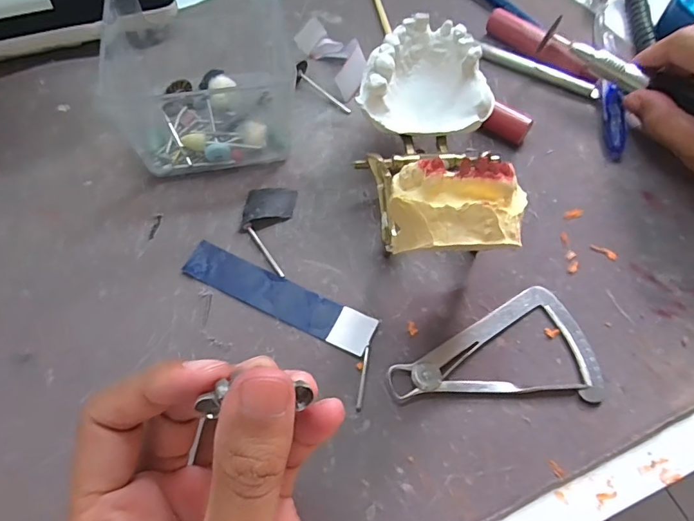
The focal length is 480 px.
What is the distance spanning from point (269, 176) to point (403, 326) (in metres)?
0.120

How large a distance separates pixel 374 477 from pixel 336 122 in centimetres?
21.3

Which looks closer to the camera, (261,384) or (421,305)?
(261,384)

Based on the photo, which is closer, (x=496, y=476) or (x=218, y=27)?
(x=496, y=476)

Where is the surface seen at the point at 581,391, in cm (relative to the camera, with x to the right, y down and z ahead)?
(10.8, 6.0, 22.1)

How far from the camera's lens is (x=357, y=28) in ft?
1.195

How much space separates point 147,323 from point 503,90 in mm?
268

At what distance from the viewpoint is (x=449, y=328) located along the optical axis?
0.238 meters

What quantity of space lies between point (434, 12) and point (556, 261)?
0.748 ft

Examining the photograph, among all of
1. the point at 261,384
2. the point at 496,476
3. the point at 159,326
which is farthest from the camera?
the point at 159,326

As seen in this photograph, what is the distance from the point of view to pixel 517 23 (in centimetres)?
34.3

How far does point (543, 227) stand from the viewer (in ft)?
0.881

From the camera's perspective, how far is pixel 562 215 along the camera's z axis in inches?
10.81

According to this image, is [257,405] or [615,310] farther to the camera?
[615,310]

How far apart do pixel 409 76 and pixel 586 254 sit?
0.138 meters

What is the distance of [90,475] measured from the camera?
5.48 inches

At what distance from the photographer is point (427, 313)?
0.789 ft

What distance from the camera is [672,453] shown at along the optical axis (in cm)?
21.2

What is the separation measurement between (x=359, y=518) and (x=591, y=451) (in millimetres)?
106

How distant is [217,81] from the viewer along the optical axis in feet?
0.968

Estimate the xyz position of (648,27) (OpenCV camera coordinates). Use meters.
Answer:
(0.216, -0.167, 0.350)

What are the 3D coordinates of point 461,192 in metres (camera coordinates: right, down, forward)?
(0.045, -0.027, 0.188)

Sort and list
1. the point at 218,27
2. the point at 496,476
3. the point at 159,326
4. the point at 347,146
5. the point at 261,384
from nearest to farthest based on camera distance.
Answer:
the point at 261,384 → the point at 496,476 → the point at 159,326 → the point at 347,146 → the point at 218,27
